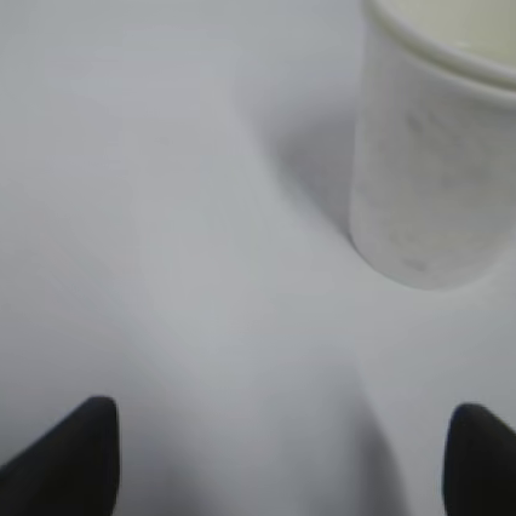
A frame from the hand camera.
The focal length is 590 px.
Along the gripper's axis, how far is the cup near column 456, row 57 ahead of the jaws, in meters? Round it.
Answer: 0.03 meters
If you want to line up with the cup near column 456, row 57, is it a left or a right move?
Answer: Right
